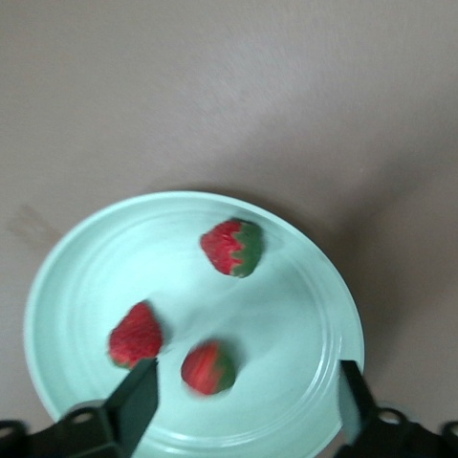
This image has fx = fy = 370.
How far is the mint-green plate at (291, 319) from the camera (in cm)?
21.3
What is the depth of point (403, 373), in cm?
24.0
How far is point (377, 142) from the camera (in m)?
0.21
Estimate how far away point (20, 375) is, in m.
0.25
